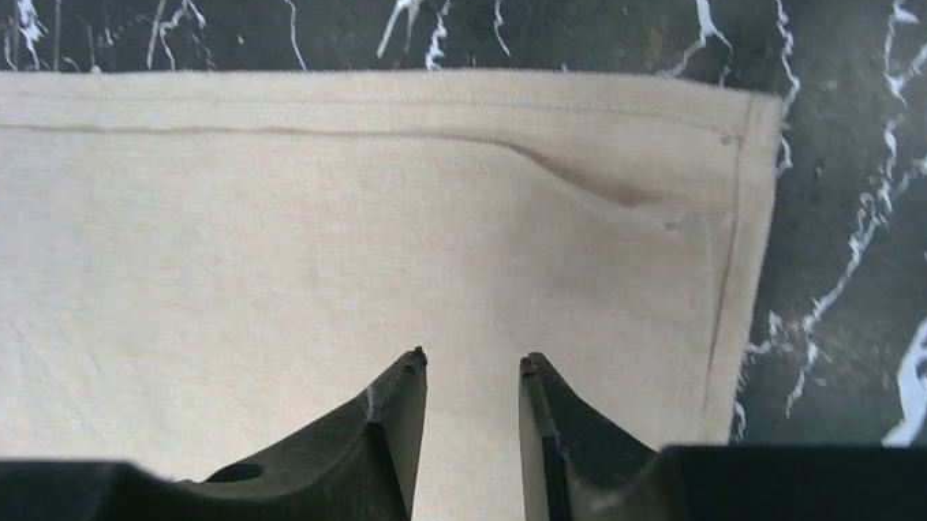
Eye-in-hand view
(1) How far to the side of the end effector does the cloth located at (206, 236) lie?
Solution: left: 110 millimeters
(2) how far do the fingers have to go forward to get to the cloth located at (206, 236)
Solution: 91 millimeters
